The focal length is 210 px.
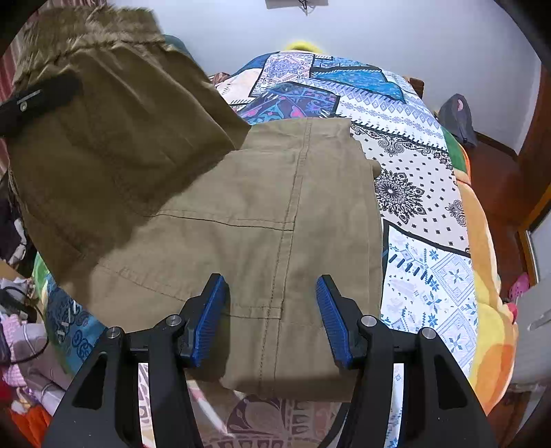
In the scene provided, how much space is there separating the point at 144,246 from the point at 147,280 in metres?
0.031

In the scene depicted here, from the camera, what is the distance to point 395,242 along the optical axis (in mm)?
182

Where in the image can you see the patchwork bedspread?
[424,221]

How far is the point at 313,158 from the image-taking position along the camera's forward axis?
7.67 inches

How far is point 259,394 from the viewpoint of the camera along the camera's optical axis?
0.084 meters

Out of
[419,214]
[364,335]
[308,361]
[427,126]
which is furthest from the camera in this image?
[427,126]

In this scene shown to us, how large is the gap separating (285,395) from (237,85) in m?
0.737

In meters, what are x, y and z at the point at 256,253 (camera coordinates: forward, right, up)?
(0.134, -0.009, -0.015)

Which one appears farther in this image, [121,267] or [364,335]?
[121,267]

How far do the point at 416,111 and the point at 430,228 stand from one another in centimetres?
28.0

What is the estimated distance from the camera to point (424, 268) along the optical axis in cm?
16.4

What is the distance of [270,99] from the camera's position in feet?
1.158

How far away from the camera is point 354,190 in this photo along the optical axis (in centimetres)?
17.0

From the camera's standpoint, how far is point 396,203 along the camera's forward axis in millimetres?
224

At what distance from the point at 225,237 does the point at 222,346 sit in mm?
71

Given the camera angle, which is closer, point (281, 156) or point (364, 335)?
point (364, 335)

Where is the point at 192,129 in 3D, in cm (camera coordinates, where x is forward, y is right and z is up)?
(17.2, -7.1, 9.2)

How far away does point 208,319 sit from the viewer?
0.081 m
